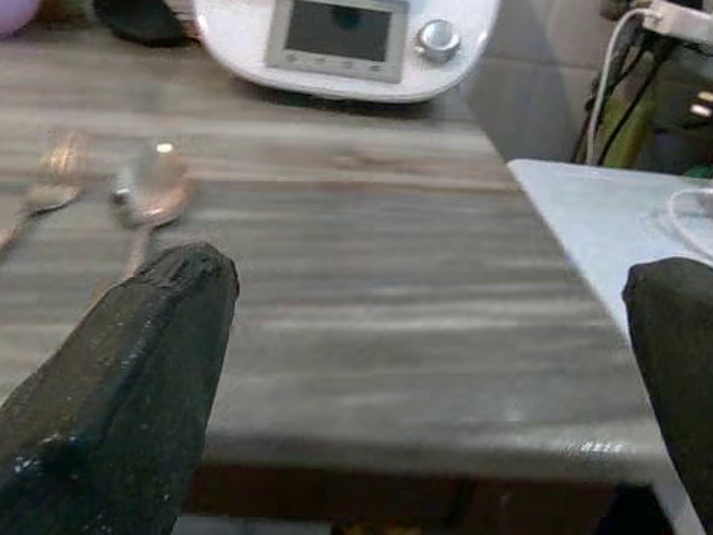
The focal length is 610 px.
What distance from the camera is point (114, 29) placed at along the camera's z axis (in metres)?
0.70

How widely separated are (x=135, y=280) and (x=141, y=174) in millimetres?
269

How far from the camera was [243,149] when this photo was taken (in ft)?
1.43

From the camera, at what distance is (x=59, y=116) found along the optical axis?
452 mm

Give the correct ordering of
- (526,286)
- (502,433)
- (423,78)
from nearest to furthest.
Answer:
(502,433)
(526,286)
(423,78)

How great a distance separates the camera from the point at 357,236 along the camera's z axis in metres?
0.34

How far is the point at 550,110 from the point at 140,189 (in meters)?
0.71

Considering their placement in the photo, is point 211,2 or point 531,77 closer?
point 211,2

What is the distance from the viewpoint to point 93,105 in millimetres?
486

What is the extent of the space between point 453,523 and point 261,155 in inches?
10.85

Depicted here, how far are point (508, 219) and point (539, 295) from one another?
0.09 m

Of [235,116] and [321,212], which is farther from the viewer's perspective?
[235,116]

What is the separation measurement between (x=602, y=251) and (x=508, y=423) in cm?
18.6

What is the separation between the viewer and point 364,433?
212 millimetres

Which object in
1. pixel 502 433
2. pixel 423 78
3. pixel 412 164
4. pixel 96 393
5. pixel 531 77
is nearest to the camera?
pixel 96 393

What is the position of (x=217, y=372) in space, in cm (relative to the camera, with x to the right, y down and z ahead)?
(-2.1, 1.6, 9.6)

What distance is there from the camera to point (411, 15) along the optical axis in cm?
54.6

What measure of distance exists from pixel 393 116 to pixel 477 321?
32.7 centimetres

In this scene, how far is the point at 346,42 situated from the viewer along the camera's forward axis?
0.54 meters

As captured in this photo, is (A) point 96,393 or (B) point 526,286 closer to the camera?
(A) point 96,393

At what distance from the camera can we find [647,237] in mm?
395

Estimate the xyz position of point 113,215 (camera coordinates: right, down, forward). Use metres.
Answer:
(-0.128, -0.028, 0.324)

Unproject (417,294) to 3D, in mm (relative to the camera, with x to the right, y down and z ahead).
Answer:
(29, 13, 291)
